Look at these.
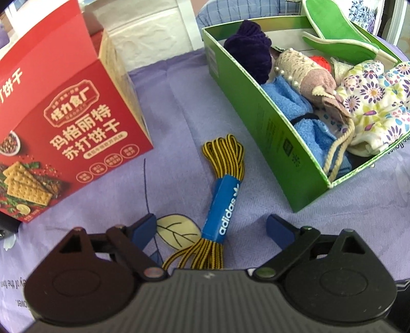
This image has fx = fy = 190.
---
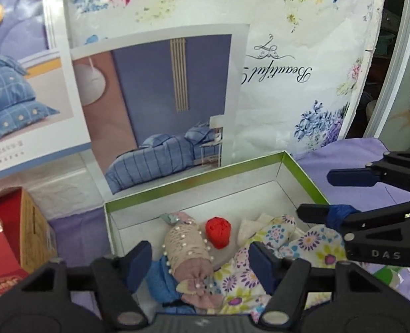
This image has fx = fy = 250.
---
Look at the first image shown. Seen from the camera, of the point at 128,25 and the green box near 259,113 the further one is the point at 128,25.
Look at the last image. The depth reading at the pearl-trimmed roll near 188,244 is 282 millimeters.
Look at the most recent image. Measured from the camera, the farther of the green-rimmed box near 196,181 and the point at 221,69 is the green-rimmed box near 196,181.
